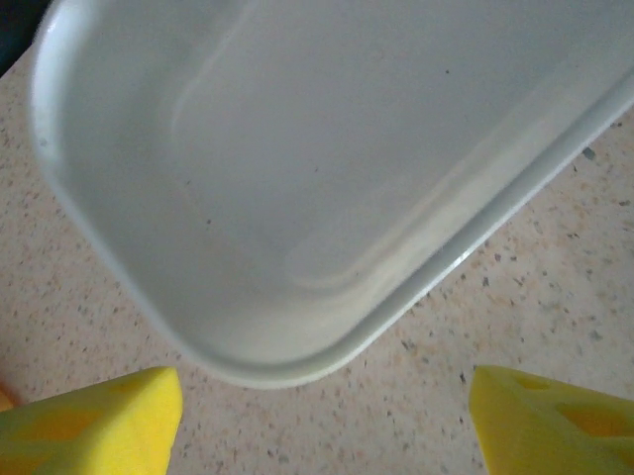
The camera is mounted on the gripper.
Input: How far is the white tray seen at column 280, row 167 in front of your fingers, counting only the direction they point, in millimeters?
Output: 113 millimeters.
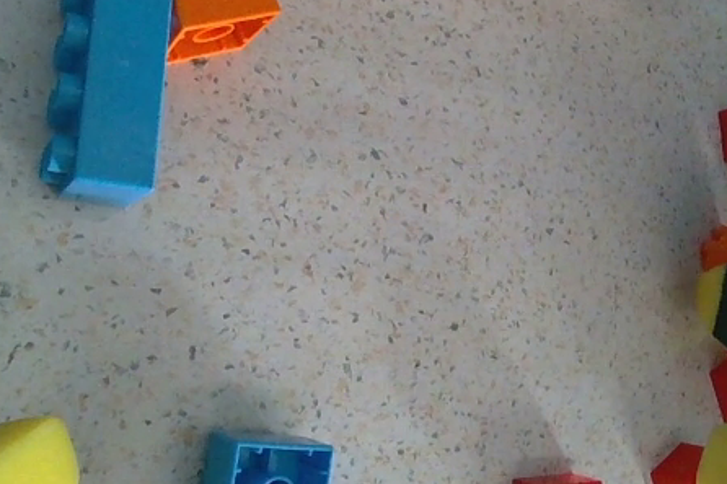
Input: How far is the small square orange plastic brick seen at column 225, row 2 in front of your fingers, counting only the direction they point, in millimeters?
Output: 118 millimeters.
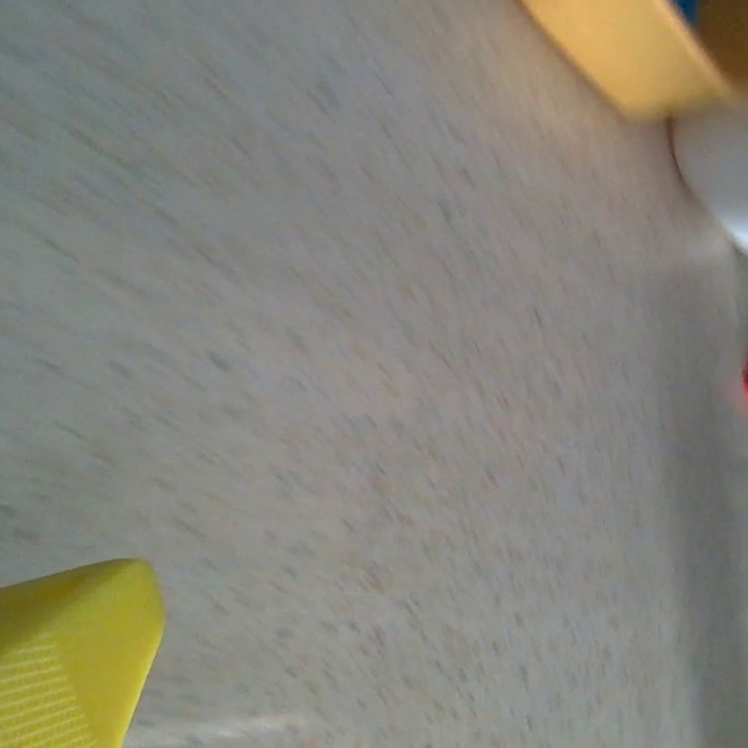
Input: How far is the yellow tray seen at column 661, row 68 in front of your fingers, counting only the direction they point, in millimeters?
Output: 260 millimeters.
